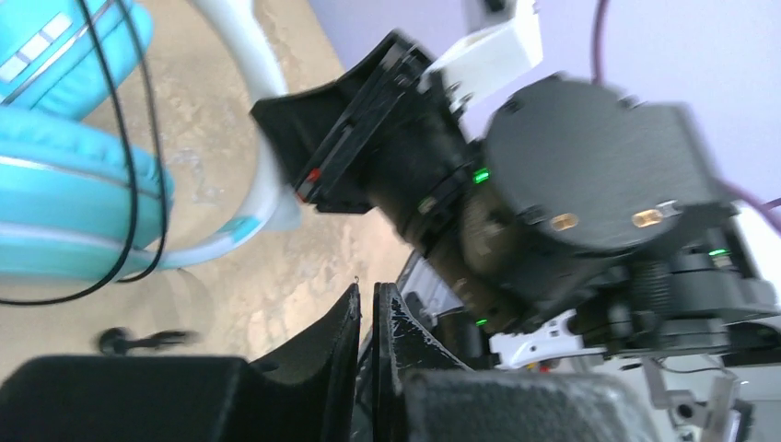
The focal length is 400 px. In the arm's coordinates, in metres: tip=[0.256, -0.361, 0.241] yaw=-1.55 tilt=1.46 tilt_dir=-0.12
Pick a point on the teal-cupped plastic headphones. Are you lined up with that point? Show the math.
Teal-cupped plastic headphones: at (66, 183)
Going straight down, the gripper lands at: (375, 291)
Gap right in the picture ~ -0.090 m
Gap up in the picture ~ 0.023 m
Picture right, in the arm's axes = (cos(yaw), sin(yaw)) = (cos(-1.55), sin(-1.55)) = (0.021, -1.000)
Picture up, in the arm's axes = (-sin(yaw), cos(yaw)) = (1.000, 0.021)
Move = gap right * picture right + gap up * picture up = -0.090 * (0.021, -1.000) + 0.023 * (1.000, 0.021) = (0.021, 0.090) m
Goal = tip + move = (0.256, -0.361) + (0.021, 0.090) = (0.277, -0.271) m
Distance to move = sqrt(0.021**2 + 0.090**2) = 0.092 m
Lined up (within 0.02 m)? 0.092 >= 0.02, so no
